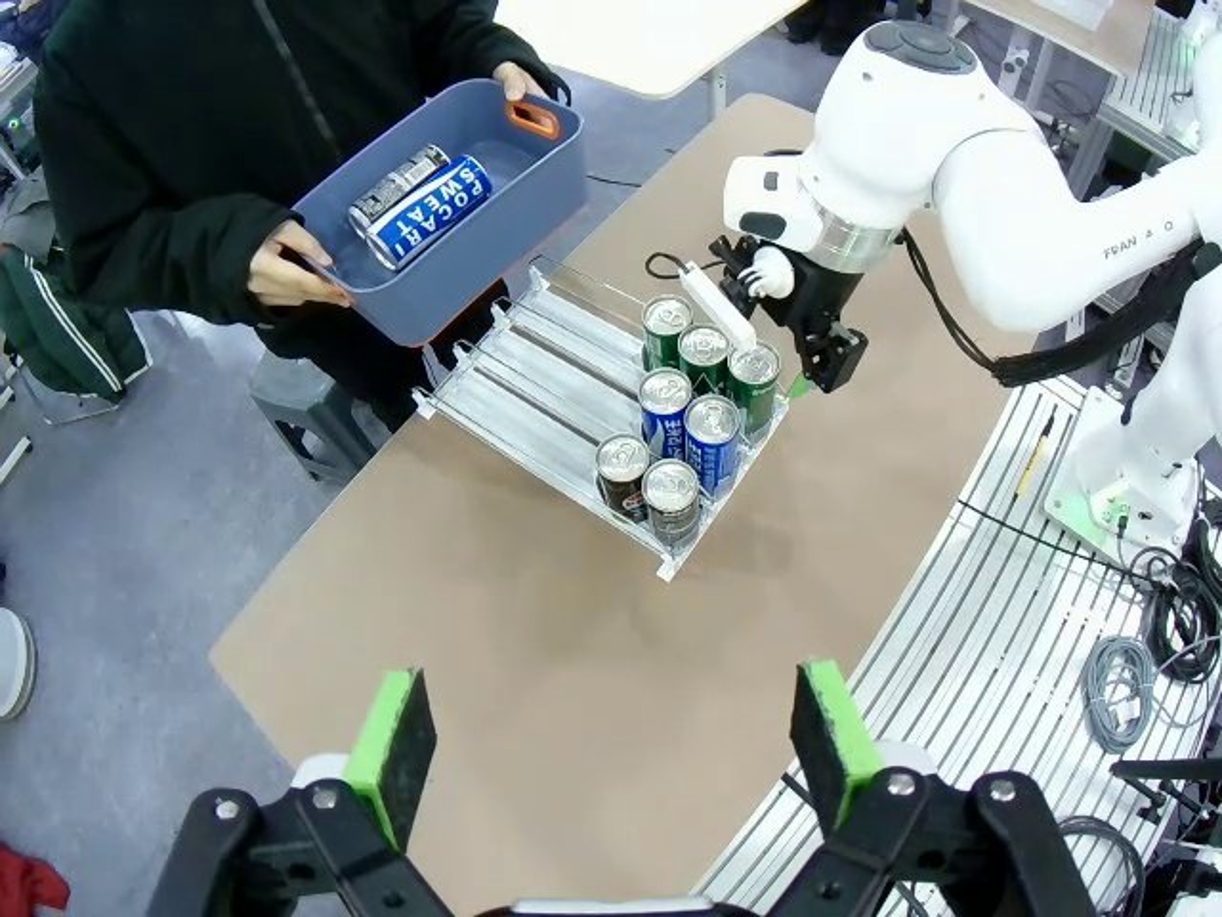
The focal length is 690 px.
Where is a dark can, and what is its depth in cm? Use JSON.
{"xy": [673, 488], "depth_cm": 62.2}
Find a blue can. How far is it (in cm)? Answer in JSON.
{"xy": [443, 201], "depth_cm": 63.1}
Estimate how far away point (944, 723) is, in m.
0.730
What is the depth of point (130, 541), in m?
1.832
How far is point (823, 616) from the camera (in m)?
0.679
